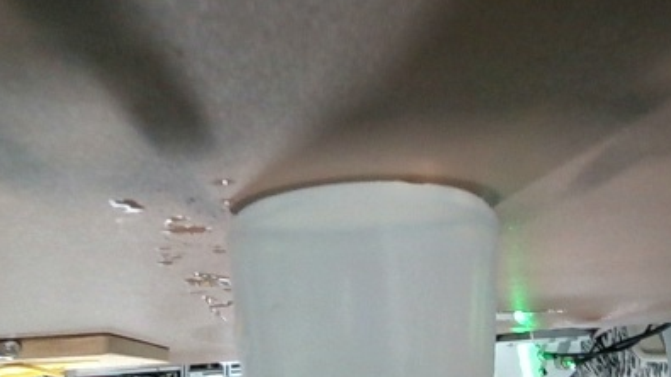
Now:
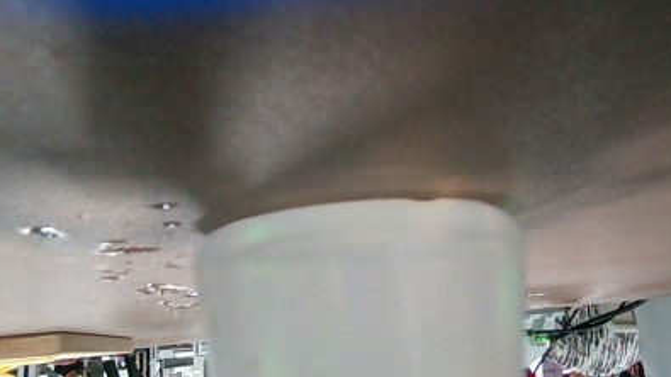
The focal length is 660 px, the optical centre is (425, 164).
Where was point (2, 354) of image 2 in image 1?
[54, 352]
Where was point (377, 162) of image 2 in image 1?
[387, 144]
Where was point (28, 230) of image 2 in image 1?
[116, 202]
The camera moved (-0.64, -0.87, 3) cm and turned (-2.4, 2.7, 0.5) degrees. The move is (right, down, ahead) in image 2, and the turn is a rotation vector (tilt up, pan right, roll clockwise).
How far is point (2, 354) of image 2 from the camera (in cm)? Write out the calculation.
In image 1: (54, 352)
Lens distortion: small
With the camera's turn undone = (54, 352) rotated by (2.4, -2.7, -0.5) degrees = (18, 331)
Parallax in y = 331 − 354 = -23 px
Pixels from centre = 331 − 164 = 167 px
Depth = (focal length × move down − pixels from centre × move ahead) ÷ parallax = (660 × (-0.87) − 167 × 3) ÷ (-23) = (-574.2 − 501) ÷ (-23) = -1075.2 ÷ (-23) = 46.7 cm
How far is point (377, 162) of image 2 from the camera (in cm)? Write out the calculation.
In image 1: (387, 144)
Lens distortion: small
With the camera's turn undone = (387, 144) rotated by (2.4, -2.7, -0.5) degrees = (355, 117)
Parallax in y = 117 − 162 = -45 px
Pixels from centre = 117 − 164 = -47 px
Depth = (focal length × move down − pixels from centre × move ahead) ÷ parallax = (660 × (-0.87) − (-47) × 3) ÷ (-45) = (-574.2 − (-141)) ÷ (-45) = -433.2 ÷ (-45) = 9.6 cm
